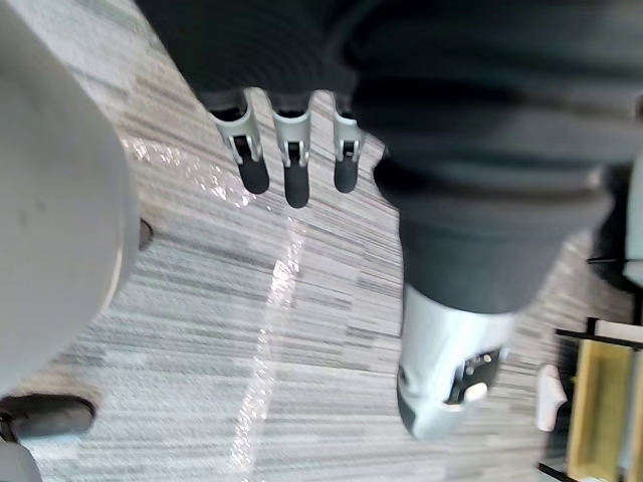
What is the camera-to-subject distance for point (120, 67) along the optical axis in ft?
1.70

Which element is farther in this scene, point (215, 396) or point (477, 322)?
point (215, 396)

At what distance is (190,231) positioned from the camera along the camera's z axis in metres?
0.58

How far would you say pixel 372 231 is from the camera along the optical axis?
839mm

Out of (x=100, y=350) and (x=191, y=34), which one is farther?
(x=100, y=350)

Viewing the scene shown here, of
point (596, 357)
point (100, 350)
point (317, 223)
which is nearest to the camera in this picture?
point (100, 350)

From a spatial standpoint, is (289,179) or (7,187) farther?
(289,179)

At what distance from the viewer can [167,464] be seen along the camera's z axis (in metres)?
0.56

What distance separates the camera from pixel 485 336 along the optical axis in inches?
2.53

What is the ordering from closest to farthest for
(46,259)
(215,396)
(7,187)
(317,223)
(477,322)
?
(477,322) < (7,187) < (46,259) < (215,396) < (317,223)

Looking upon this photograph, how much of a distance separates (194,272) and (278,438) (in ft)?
1.37

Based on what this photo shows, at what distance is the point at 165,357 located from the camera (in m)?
0.56

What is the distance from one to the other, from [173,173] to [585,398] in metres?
1.64

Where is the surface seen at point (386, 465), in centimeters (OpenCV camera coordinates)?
(15.4, 60.8, 85.7)

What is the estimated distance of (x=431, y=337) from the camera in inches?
2.68

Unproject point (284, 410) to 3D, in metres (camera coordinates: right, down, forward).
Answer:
(-0.106, 0.366, 0.692)

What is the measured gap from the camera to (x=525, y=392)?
1.30 m

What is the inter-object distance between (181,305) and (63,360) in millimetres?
184

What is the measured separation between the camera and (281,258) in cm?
68.9

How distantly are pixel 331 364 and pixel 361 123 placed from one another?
763mm

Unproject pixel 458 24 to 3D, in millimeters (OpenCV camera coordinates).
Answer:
(18, -32, 44)

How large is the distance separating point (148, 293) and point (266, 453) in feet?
1.41

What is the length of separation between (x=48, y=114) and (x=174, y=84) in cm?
52.7
